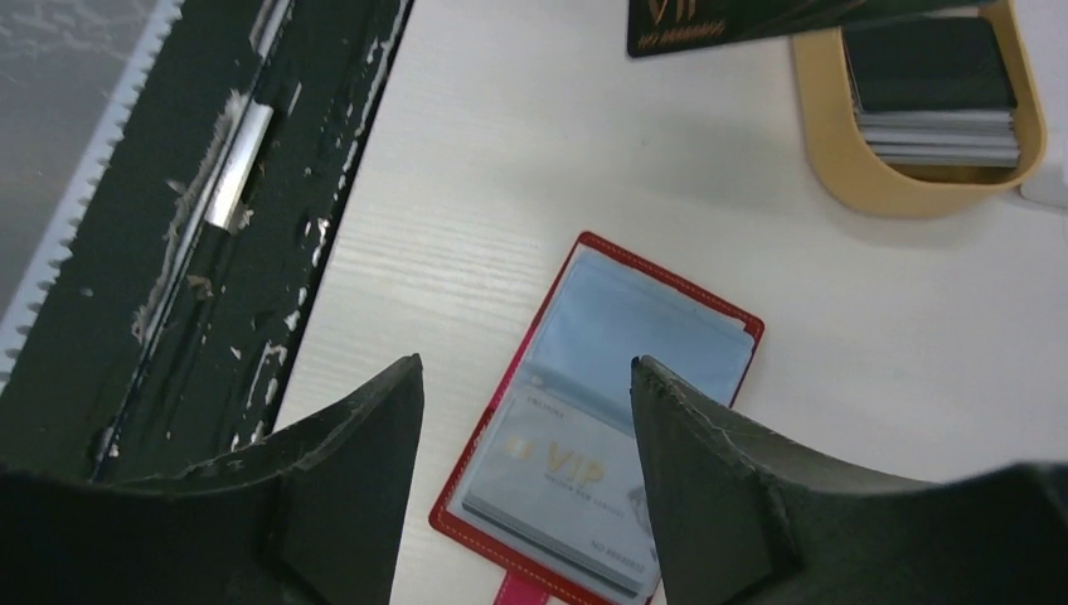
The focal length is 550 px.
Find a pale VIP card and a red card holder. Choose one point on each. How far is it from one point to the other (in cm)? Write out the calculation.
Pale VIP card: pixel (554, 488), depth ≈ 23.8 cm
Red card holder: pixel (528, 576), depth ≈ 23.3 cm
Difference in the image plane ≈ 3.8 cm
Depth difference = 23.8 − 23.3 = 0.5 cm
Total distance = √(difference in the image plane² + depth difference²) = √(3.8² + 0.5²) = 3.8 cm
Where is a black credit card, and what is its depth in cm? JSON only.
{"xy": [673, 25], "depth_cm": 14.6}
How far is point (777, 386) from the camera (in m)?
0.266
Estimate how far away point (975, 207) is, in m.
0.299
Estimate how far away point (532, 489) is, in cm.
23.8
